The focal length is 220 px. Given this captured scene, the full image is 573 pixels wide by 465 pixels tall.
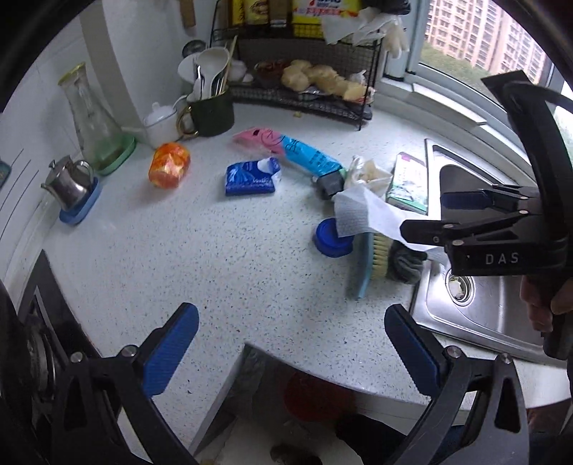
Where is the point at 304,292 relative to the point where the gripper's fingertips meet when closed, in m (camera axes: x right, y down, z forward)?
(0.016, 0.020, 0.095)

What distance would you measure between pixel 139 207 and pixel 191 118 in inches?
7.65

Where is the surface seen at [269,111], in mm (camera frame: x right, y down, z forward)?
(-42, -278, 416)

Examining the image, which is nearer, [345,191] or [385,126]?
[345,191]

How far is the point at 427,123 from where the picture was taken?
0.398 m

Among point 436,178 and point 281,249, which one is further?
point 436,178

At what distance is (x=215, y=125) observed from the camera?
1.165 feet

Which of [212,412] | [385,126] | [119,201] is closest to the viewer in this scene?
[212,412]

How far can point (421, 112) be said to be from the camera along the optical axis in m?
0.384

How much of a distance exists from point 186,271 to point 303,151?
22.0cm

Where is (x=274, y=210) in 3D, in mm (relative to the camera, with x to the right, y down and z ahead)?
(-19, -39, 280)

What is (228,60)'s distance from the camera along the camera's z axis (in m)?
0.289

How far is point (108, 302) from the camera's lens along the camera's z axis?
21.2 centimetres

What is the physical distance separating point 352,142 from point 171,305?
1.237ft

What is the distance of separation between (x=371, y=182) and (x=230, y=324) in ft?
0.733

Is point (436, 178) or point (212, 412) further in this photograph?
point (436, 178)

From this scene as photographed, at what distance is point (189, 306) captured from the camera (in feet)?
0.322

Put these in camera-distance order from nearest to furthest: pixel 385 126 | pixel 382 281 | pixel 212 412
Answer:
pixel 212 412 → pixel 382 281 → pixel 385 126

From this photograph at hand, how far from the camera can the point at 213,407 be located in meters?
0.166

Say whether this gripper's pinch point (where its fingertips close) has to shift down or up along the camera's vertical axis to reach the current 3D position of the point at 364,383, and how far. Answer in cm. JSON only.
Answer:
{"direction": "down", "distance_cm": 10.6}

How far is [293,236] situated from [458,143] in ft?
1.627

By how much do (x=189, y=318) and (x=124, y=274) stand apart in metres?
0.219

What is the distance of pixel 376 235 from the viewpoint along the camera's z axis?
0.716 ft

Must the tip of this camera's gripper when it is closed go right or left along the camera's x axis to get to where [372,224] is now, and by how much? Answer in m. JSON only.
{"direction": "right", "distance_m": 0.079}

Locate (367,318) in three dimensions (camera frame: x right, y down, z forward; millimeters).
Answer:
(81, 81, 209)

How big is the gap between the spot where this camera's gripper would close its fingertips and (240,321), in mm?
105

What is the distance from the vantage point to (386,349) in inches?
7.52
